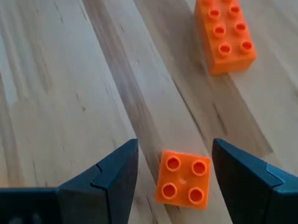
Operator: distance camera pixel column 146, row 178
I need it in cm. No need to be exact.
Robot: I'd estimate 14 cm.
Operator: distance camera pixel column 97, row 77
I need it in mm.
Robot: Looks like 169 mm.
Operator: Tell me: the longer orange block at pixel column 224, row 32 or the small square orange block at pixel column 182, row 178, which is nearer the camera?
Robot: the small square orange block
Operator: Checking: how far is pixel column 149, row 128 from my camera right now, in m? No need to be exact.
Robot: Its depth is about 0.15 m.
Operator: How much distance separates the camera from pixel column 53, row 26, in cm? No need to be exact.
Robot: It's roughly 19 cm from the lens.
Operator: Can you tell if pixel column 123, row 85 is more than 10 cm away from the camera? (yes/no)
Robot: Yes.
